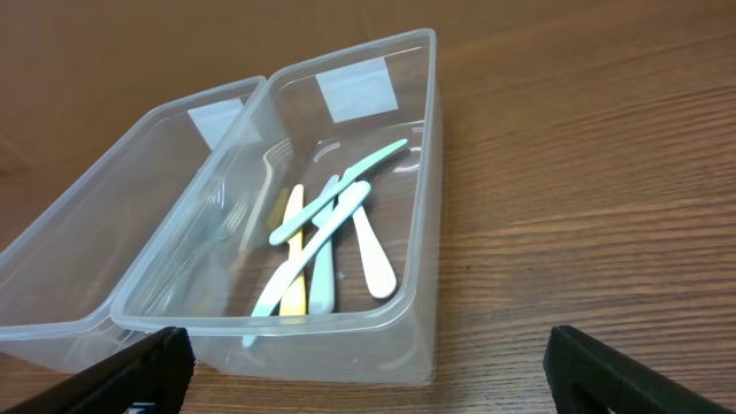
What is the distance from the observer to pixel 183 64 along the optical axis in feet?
2.060

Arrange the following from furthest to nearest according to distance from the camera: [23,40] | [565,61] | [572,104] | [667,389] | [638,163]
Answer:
[23,40] > [565,61] > [572,104] > [638,163] > [667,389]

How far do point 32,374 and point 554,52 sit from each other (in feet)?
2.128

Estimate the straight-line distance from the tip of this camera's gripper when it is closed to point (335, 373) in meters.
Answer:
0.150

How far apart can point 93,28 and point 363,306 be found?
65.1 cm

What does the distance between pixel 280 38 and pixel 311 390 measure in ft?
1.701

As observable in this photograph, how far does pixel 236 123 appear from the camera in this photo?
354 mm

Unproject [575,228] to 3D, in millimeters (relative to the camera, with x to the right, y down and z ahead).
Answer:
(152, 16, 267)

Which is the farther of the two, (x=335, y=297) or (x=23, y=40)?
(x=23, y=40)

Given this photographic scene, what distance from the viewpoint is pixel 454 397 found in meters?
0.215

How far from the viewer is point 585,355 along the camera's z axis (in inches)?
3.05

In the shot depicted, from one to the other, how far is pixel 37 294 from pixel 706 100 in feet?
2.017

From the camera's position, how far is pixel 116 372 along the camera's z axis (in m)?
0.069

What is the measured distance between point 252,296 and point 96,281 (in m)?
0.213

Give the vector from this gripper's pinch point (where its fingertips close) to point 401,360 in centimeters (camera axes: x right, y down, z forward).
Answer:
(2.0, 4.7, 10.2)

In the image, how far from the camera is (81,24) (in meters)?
0.596

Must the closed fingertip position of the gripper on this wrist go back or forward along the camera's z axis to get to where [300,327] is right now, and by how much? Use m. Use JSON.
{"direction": "forward", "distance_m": 0.072}

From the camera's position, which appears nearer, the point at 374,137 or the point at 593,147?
the point at 593,147

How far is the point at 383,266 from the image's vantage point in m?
0.289

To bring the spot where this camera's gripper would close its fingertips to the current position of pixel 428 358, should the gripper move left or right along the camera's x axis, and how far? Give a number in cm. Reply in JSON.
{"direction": "right", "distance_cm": 3.6}

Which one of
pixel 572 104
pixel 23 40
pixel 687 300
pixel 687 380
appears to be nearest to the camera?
pixel 687 380

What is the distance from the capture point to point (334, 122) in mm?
452

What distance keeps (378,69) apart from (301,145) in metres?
0.138

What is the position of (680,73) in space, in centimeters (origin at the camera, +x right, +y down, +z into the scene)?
(29.6, -12.4, 34.6)

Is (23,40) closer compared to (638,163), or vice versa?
(638,163)

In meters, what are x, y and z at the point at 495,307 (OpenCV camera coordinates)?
(0.086, 0.067, 0.246)

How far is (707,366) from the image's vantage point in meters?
0.186
